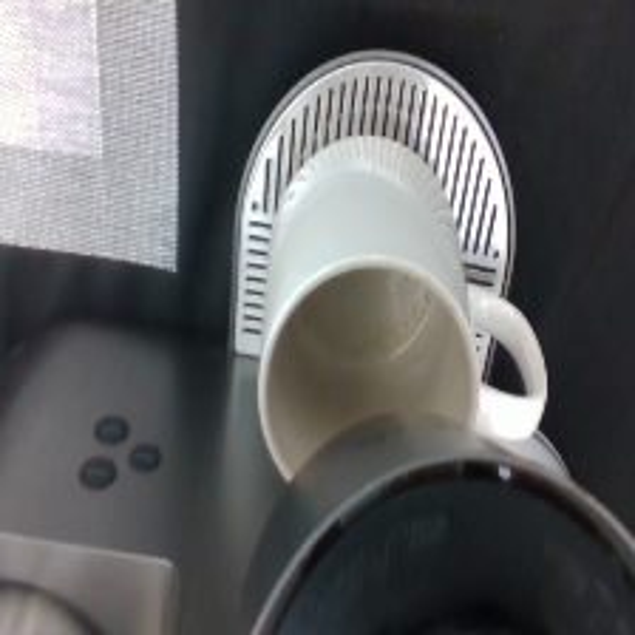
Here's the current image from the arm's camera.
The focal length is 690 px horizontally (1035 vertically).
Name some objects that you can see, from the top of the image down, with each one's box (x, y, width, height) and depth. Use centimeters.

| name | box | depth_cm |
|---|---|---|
| white woven placemat | [0, 0, 179, 269] | 37.2 |
| white mug | [258, 136, 289, 343] | 38.3 |

